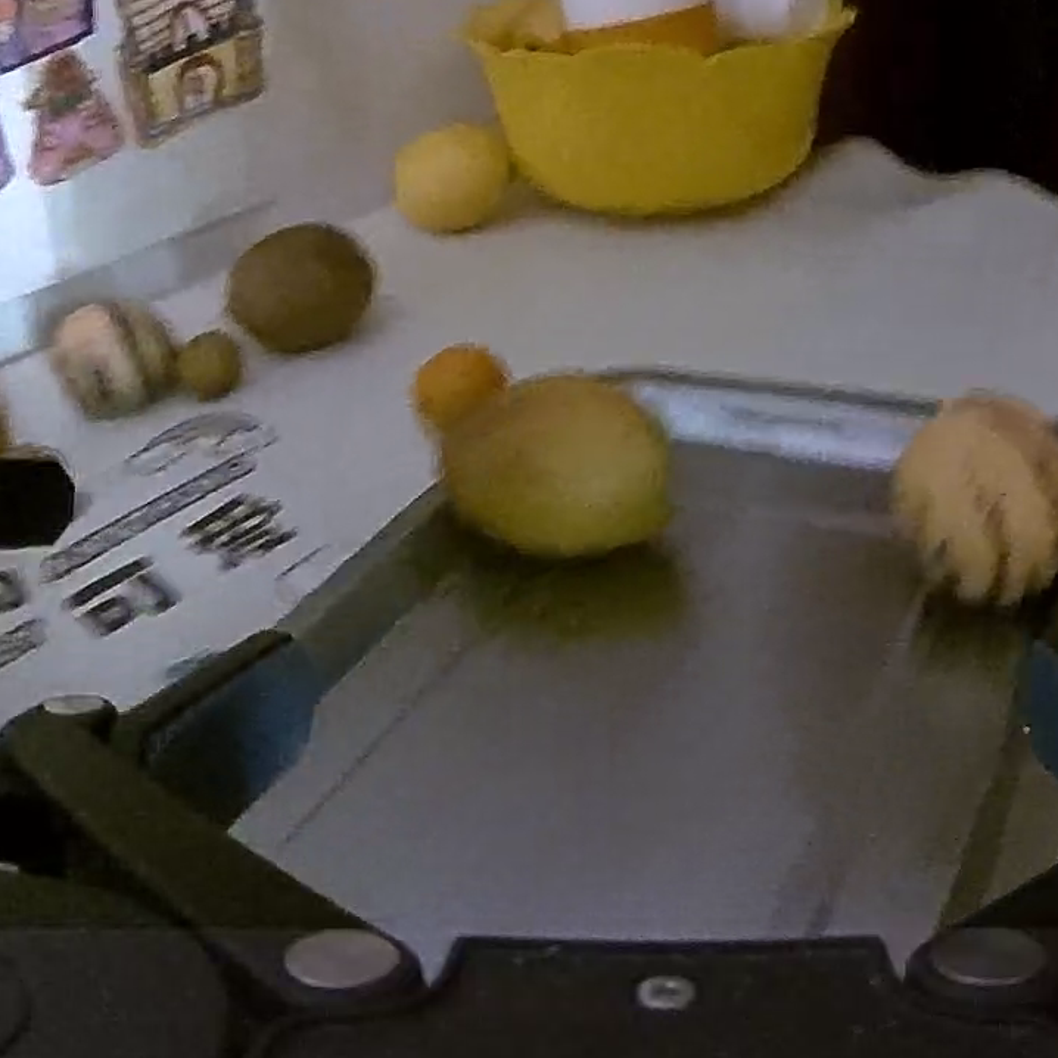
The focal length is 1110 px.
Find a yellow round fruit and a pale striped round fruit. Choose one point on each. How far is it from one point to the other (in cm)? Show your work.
Yellow round fruit: pixel (453, 173), depth ≈ 55.9 cm
Pale striped round fruit: pixel (990, 497), depth ≈ 27.1 cm
Gap in the image plane ≈ 23.5 cm
Depth gap = 55.9 - 27.1 = 28.8 cm
Straight-line distance = √(gap in the image plane² + depth gap²) = √(23.5² + 28.8²) = 37.2 cm
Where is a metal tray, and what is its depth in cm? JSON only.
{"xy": [685, 688], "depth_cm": 27.9}
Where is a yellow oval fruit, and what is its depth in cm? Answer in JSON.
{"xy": [560, 464], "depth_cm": 30.6}
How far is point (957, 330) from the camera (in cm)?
45.3
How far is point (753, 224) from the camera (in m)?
0.565
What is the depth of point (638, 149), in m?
0.536
